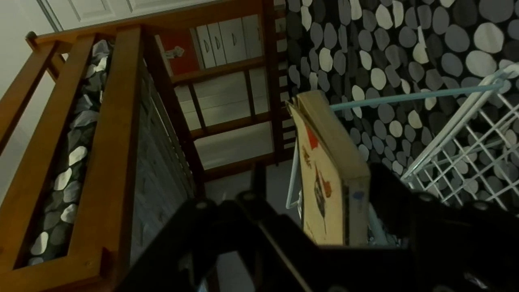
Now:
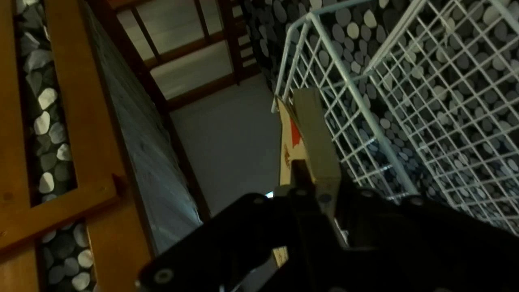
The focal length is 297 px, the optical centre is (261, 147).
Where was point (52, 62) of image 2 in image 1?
[95, 122]
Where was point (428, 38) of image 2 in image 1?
[482, 150]
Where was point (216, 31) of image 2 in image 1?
[262, 112]
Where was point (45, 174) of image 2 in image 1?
[43, 234]
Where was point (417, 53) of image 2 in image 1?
[469, 165]
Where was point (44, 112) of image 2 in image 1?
[69, 168]
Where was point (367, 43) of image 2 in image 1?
[411, 144]
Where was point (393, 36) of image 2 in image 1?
[438, 141]
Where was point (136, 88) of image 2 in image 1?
[175, 155]
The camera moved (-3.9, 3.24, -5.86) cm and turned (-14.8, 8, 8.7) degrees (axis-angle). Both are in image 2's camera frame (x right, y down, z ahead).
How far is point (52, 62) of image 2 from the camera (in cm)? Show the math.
In image 1: (95, 122)
Lens distortion: small
Without the rotation = (95, 122) rotated by (14.8, -8, -8.7) degrees = (17, 68)
Shift in x = 17 - 52 = -35 px
Pixels from centre = 17 - 261 = -244 px
Depth = (focal length * move right - pixels from centre * move ahead) / shift = (297 * (-3.9) - (-244) * (-5.86)) / (-35) = (-1158.3 - 1429.84) / (-35) = -2588.14 / (-35) = 73.9 cm
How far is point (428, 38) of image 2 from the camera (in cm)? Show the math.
In image 1: (482, 150)
Lens distortion: small
Without the rotation = (482, 150) rotated by (14.8, -8, -8.7) degrees = (424, 46)
Shift in y = 46 - 38 = 8 px, too small to triangulate
Estimated depth ≈ 58.0 cm
